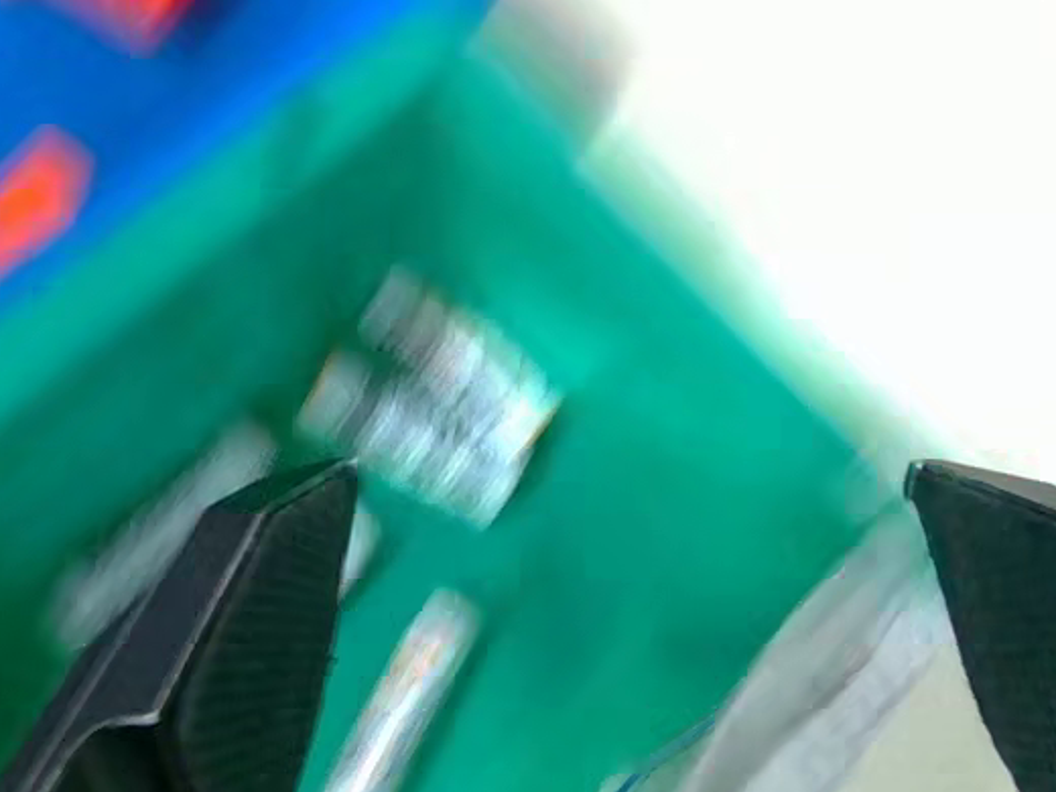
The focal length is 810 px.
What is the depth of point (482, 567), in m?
0.188
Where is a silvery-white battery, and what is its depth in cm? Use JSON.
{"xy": [378, 752], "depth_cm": 17.2}
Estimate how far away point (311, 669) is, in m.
0.083
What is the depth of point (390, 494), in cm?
18.8
